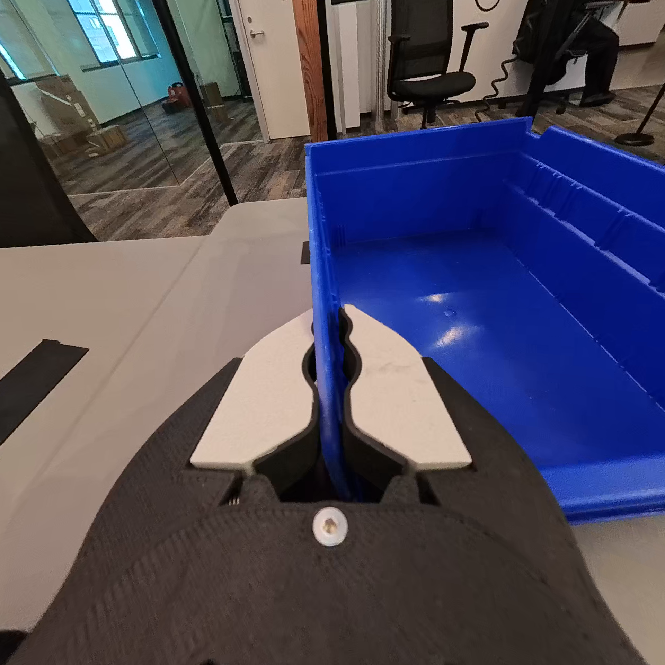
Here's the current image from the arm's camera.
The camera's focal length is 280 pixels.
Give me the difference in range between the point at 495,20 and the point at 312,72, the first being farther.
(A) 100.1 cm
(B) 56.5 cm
A
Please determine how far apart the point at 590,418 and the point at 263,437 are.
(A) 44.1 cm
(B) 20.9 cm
B
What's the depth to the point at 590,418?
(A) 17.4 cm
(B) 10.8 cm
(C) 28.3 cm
A
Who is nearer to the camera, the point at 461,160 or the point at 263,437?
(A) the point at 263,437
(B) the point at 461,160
A
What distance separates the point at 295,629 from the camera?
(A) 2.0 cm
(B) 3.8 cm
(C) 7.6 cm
B
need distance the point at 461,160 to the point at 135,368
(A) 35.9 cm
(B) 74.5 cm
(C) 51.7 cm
A
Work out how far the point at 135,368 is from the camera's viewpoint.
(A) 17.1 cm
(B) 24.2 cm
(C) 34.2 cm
B
